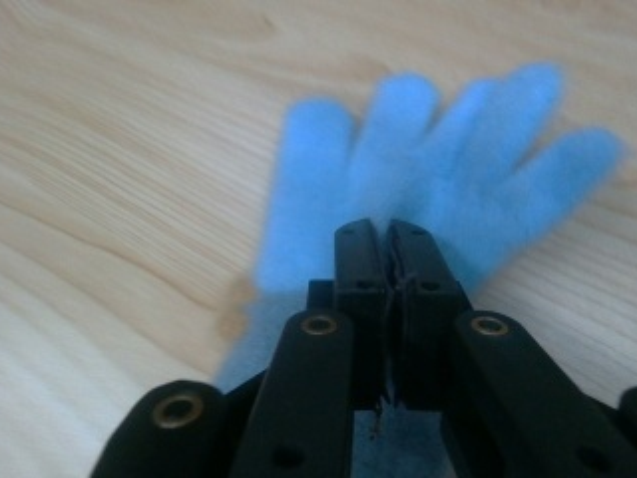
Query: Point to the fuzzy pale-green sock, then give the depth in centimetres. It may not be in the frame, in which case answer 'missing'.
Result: missing
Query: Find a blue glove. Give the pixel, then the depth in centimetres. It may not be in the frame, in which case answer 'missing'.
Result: (442,158), 11 cm
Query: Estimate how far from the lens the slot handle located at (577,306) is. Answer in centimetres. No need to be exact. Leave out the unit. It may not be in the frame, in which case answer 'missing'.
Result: missing
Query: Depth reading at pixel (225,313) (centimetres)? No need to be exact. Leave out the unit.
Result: 12
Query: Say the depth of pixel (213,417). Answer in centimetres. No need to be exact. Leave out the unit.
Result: 6
